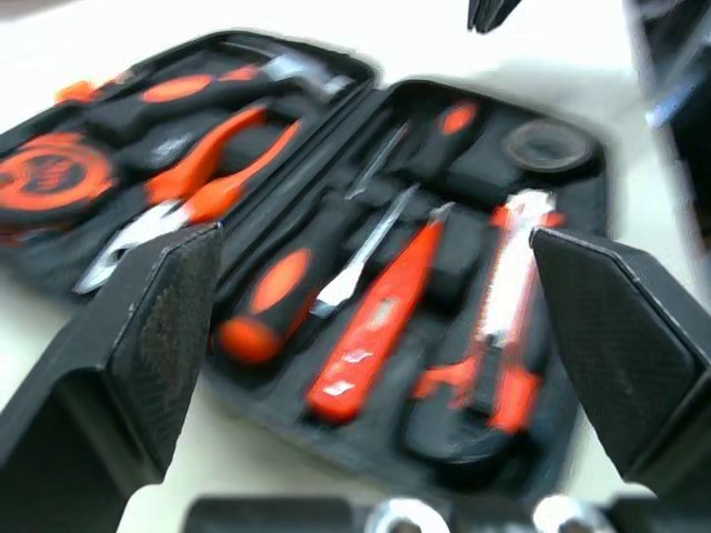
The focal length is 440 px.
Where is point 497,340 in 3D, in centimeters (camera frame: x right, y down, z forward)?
(5.6, 3.0, 17.3)

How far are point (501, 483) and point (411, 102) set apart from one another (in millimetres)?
232

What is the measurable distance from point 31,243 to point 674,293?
23.8 cm

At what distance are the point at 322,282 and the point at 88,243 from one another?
10.8 cm

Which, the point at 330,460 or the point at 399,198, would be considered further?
the point at 399,198

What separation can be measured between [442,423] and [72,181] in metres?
0.20

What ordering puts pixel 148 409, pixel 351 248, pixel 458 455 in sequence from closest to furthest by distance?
1. pixel 148 409
2. pixel 458 455
3. pixel 351 248

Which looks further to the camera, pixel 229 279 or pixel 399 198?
pixel 399 198

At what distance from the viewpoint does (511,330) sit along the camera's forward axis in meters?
0.18

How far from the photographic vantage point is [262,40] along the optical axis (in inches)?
12.35

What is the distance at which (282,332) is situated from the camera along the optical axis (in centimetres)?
16.7

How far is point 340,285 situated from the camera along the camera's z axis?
0.620 ft

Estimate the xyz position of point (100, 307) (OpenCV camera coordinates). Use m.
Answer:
(-0.036, 0.006, 0.061)

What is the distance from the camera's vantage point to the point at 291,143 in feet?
0.77

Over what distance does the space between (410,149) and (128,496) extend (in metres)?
0.23

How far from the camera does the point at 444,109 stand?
0.28 meters

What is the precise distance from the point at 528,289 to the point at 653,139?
0.26m

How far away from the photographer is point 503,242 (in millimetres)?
208

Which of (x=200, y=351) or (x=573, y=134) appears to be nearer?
(x=200, y=351)

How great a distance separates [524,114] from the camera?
274 mm

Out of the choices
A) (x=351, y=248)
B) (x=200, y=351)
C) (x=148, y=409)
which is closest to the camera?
(x=148, y=409)

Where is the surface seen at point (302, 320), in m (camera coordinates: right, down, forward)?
(-0.022, 0.022, 0.178)

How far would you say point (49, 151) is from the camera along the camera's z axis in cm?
21.6
